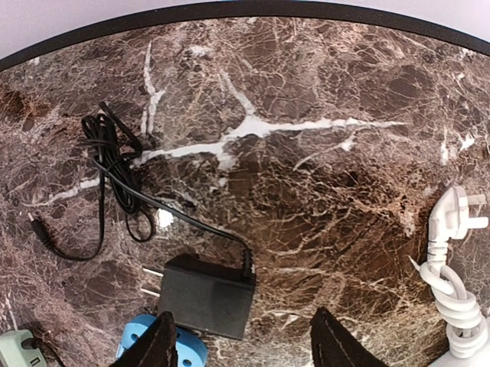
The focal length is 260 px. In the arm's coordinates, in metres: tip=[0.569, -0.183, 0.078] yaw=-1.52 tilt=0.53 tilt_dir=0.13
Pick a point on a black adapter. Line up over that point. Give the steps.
Black adapter: at (207, 293)
Where the gripper would land: (247, 299)
Gap right in the picture: about -0.020 m
Gap up in the picture: about 0.002 m
Picture right, in the arm's axes = (cos(yaw), sin(yaw)) = (cos(-1.52), sin(-1.52)) = (0.051, -0.999)
Picture up, in the arm's axes = (-sin(yaw), cos(yaw)) = (0.999, 0.051)
Move = gap right * picture right + gap up * picture up = -0.020 * (0.051, -0.999) + 0.002 * (0.999, 0.051) = (0.001, 0.020) m
Goal = tip + move = (0.569, -0.183) + (0.001, 0.020) = (0.570, -0.163) m
Distance to move = sqrt(0.001^2 + 0.020^2) = 0.02002 m
Lined up already (within 0.02 m)? 0.02002 >= 0.02, so no
